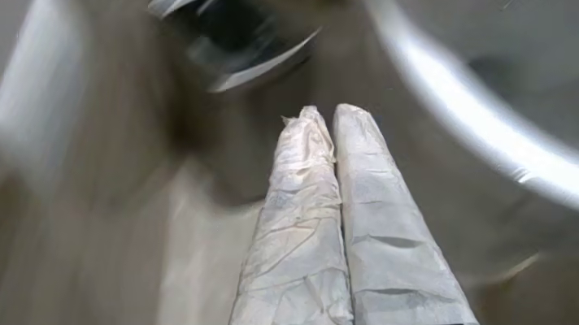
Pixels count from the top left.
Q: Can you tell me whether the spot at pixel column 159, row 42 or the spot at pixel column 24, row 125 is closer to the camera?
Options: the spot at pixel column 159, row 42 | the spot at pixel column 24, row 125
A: the spot at pixel column 24, row 125
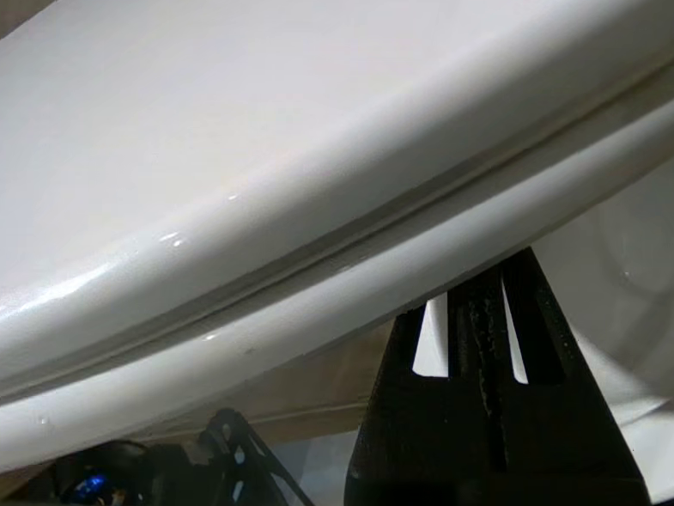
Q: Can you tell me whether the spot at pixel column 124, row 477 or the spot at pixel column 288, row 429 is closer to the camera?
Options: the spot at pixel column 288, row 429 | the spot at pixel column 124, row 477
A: the spot at pixel column 124, row 477
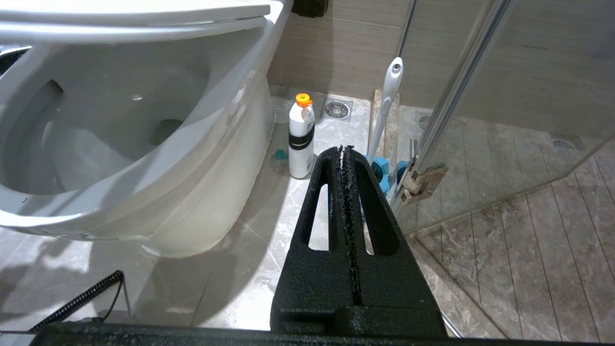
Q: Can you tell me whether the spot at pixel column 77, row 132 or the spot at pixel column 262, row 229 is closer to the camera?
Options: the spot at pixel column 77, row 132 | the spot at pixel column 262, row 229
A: the spot at pixel column 77, row 132
